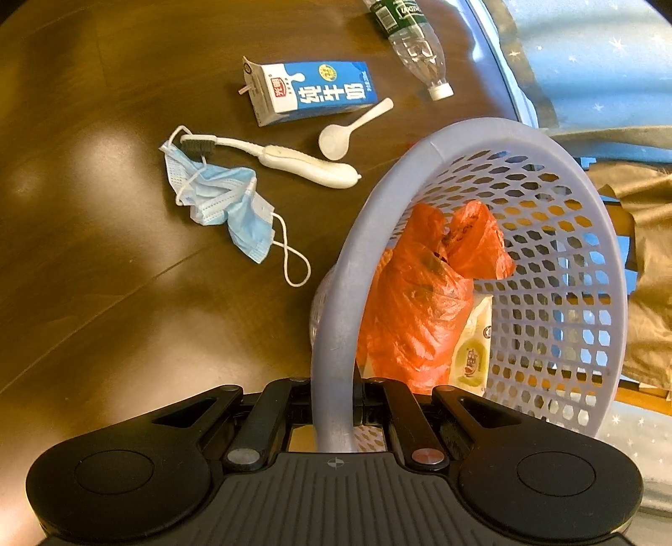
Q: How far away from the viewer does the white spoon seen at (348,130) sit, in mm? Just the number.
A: 307
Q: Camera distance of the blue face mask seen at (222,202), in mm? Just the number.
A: 230
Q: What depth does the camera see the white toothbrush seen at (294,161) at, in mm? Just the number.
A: 264
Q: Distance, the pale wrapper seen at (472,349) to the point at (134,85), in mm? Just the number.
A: 352
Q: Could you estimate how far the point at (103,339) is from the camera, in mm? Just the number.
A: 196
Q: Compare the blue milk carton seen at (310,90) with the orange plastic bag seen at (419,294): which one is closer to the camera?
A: orange plastic bag
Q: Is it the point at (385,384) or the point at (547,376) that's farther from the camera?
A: point at (547,376)
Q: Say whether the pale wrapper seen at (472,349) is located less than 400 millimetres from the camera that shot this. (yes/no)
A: Yes.
